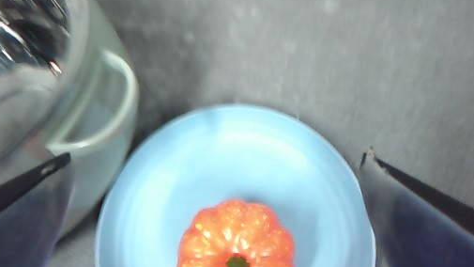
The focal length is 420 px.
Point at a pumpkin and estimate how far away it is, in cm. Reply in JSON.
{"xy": [236, 236], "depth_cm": 27.2}
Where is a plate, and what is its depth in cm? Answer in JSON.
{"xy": [215, 154], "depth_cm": 36.0}
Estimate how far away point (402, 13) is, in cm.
41.5
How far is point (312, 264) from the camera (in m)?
0.31
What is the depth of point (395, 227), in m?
0.11
